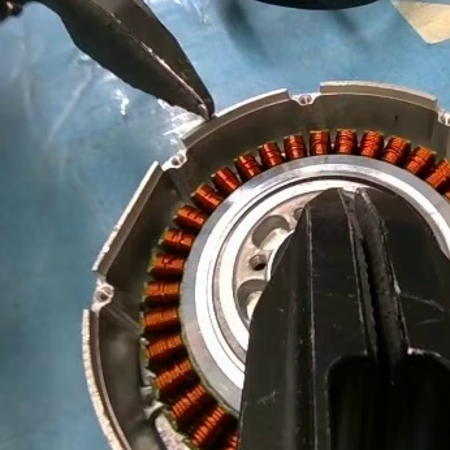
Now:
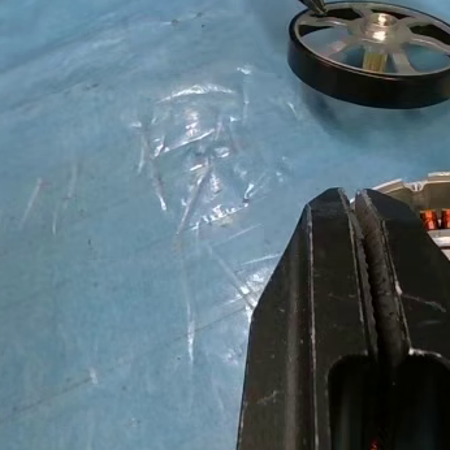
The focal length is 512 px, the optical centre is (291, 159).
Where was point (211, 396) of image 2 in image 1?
[49, 350]
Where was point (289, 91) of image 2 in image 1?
out of view
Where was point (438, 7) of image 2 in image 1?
out of view
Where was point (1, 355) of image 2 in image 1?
out of view
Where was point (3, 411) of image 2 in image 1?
out of view
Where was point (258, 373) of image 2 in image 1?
on the gripper
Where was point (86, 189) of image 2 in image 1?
out of view
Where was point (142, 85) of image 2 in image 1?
out of view
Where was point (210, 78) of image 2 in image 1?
out of view
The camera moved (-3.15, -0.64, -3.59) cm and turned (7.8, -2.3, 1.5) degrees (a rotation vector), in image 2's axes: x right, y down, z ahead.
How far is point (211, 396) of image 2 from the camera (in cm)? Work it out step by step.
Same point in image 1: (49, 350)
Lens distortion: small
Corrected for the turn = (49, 350) rotated by (-7.8, 2.3, -1.5) degrees = (65, 436)
Parallax in x = 65 - 211 = -146 px
Pixels from centre = 65 - 291 = -226 px
Depth = (focal length * move right - pixels from centre * move ahead) / parallax = (512 * (-3.15) - (-226) * (-3.59)) / (-146) = (-1612.8 - 811.34) / (-146) = -2424.14 / (-146) = 16.6 cm
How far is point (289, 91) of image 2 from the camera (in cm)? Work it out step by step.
Same point in image 1: out of view, so can't triangulate
Estimated depth ≈ 26.2 cm
